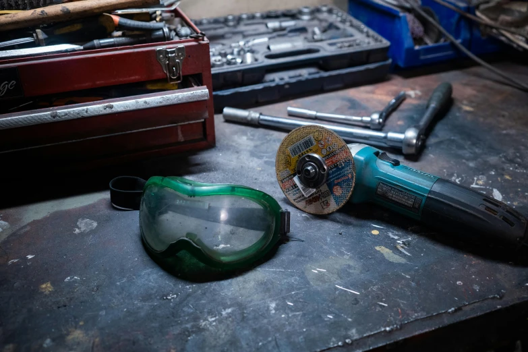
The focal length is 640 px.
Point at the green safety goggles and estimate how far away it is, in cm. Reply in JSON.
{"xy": [203, 219], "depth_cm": 74.2}
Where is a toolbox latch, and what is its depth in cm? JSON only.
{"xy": [172, 62], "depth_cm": 85.3}
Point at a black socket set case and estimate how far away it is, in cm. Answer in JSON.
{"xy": [290, 54], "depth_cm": 111.6}
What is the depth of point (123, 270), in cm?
74.2
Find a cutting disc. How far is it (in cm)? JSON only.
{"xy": [332, 168], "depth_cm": 78.3}
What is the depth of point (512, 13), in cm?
117.8
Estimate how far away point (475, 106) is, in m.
1.07
